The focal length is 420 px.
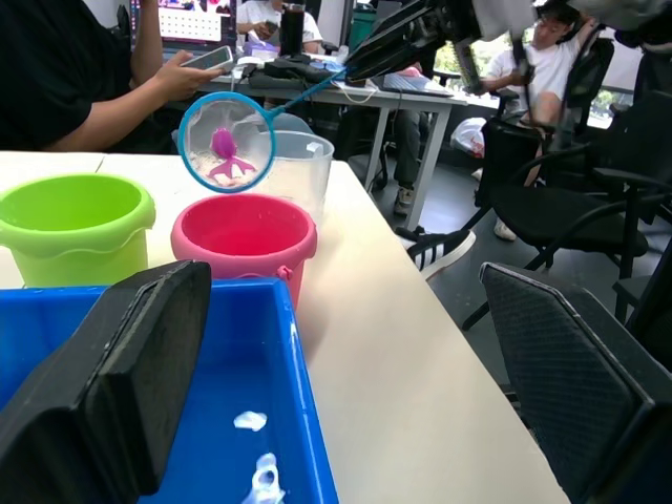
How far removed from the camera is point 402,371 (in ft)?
1.075

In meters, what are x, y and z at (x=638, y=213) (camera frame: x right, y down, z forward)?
(0.780, -0.094, 1.044)

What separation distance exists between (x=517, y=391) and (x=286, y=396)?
15.5cm

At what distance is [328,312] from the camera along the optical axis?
1.240 ft

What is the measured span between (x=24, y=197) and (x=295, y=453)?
292 millimetres

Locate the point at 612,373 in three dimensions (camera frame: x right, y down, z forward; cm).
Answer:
(4.1, 1.8, 5.9)

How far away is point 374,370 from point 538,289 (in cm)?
26.4

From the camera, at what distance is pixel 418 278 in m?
0.442

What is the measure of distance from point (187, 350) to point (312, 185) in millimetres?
344

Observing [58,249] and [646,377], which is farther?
[58,249]

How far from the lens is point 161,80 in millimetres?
885

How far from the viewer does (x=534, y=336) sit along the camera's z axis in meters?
0.076

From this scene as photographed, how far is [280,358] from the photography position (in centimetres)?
23.4

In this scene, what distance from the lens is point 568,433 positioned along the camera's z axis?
0.223ft

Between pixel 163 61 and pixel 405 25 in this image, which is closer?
pixel 405 25

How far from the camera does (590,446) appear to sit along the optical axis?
0.207 feet

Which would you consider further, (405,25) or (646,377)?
(405,25)
